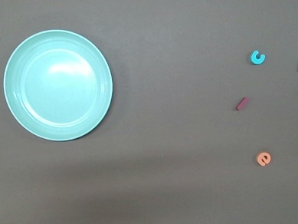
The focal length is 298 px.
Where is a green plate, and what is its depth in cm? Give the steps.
Position in the image: (57, 84)
Edges: (3, 85), (113, 85)
Apparent span = 113 - 3 = 110 px
Actual span ≈ 19.9 cm
Distance = focal length × actual span / apparent span = 298 × 19.9 / 110 = 53.9 cm
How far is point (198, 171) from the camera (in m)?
0.584
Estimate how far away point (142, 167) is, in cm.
58.3
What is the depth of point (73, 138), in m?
0.567
